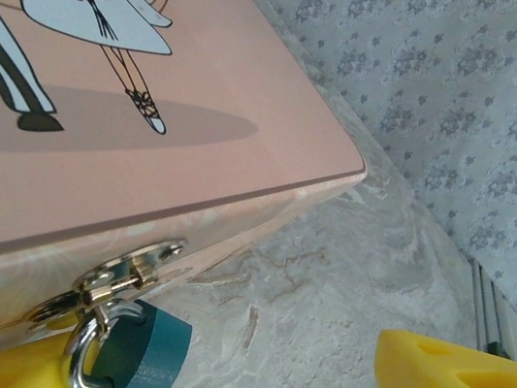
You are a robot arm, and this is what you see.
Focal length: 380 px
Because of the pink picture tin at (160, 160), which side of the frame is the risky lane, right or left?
left
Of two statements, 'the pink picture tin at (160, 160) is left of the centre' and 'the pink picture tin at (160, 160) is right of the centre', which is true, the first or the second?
the first
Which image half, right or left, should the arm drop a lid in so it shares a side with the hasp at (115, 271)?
left
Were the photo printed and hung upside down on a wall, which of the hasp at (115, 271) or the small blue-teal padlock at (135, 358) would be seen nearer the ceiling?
the small blue-teal padlock
